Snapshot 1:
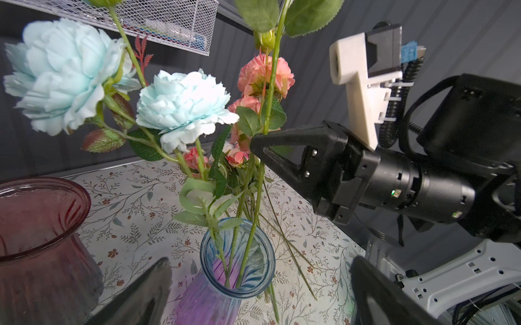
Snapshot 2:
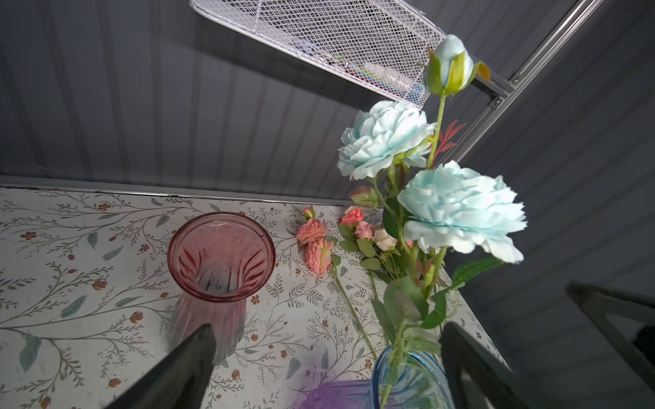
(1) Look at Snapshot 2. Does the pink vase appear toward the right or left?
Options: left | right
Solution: left
